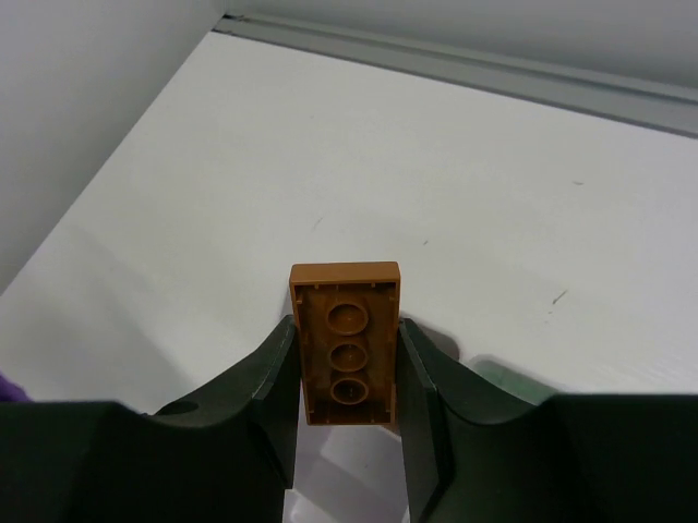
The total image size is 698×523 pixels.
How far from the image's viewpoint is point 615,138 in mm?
323

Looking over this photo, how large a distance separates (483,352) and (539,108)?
0.212m

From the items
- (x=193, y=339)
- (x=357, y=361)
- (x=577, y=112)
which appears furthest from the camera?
(x=193, y=339)

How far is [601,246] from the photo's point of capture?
0.296 metres

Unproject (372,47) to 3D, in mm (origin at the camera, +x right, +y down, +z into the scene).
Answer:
(17, -235, 456)

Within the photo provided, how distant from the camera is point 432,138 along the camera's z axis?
0.382 meters

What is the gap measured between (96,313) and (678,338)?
501mm

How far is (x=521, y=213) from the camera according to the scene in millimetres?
326

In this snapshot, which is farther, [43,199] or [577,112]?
[43,199]

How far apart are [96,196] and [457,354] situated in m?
0.474

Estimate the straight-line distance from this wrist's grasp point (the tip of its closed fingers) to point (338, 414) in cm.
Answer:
3.0

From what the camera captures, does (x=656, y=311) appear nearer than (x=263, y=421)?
No

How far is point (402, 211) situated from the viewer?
14.27 inches

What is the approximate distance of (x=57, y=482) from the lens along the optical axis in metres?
0.031

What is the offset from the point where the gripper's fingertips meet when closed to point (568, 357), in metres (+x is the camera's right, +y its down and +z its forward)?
(0.140, 0.037, 0.126)

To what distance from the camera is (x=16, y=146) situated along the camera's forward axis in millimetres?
542

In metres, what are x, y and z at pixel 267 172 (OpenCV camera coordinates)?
(-0.091, -0.096, 0.437)

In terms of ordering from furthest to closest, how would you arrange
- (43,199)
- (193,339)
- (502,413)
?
(43,199)
(193,339)
(502,413)

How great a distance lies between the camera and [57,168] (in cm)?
58.7

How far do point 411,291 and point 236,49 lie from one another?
0.416m

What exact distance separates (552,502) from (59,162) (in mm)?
715

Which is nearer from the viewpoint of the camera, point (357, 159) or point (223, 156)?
point (357, 159)

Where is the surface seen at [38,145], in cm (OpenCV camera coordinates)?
(-42.0, -16.0, 55.9)

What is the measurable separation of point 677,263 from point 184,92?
1.817 feet

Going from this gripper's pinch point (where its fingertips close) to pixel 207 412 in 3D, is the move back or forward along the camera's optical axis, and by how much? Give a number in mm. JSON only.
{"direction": "back", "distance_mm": 77}

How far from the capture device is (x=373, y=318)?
0.134 m

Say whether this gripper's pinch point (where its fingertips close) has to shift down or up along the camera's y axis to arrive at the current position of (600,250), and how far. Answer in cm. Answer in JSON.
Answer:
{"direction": "up", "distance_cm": 3.3}
